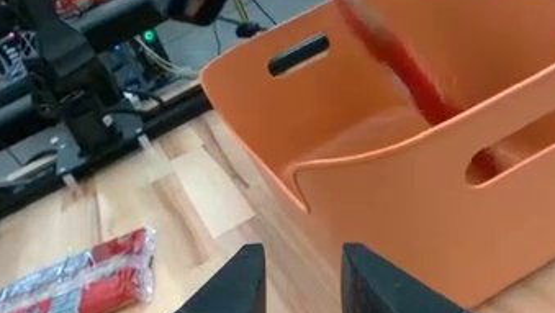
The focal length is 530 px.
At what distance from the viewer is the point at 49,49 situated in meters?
0.613

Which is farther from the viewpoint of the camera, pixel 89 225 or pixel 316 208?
pixel 89 225

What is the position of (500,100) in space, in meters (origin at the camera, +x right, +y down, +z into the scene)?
(0.093, -0.023, 0.227)

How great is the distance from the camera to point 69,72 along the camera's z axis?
2.058ft

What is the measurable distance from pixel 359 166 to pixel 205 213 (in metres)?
0.275

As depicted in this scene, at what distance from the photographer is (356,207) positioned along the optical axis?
0.766 ft

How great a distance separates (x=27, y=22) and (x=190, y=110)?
0.730ft

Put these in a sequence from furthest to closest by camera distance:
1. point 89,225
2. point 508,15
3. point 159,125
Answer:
point 159,125, point 89,225, point 508,15

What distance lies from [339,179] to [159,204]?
0.334 meters

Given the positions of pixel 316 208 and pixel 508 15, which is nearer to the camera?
pixel 316 208

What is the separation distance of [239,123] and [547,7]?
0.762 ft

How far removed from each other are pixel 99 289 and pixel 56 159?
360mm

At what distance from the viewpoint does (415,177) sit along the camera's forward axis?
230mm

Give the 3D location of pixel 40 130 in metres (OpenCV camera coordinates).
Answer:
(-0.417, -0.046, 0.916)

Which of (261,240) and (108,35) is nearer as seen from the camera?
(261,240)

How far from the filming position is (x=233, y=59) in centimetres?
41.9

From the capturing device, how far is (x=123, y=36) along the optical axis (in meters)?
0.957

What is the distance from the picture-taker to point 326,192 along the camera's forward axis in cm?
23.2

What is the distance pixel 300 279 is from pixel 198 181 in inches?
8.60

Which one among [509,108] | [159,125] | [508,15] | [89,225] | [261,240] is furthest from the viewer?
[159,125]

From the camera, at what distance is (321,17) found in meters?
0.435

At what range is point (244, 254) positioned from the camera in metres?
0.100

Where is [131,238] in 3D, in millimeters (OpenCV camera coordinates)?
(-129, 73, 464)
